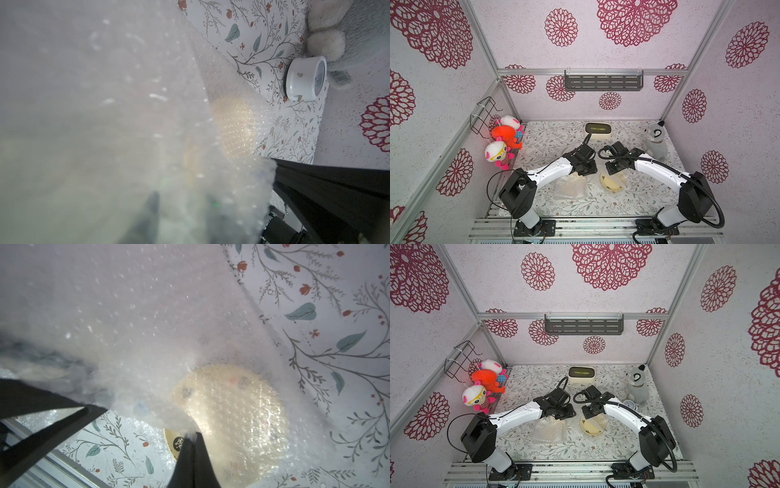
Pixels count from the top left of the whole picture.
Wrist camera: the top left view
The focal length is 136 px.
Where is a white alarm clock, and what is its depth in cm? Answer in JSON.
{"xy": [306, 79], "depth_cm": 27.1}
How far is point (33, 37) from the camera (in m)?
0.10
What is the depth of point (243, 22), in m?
0.21
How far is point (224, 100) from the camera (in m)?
0.21
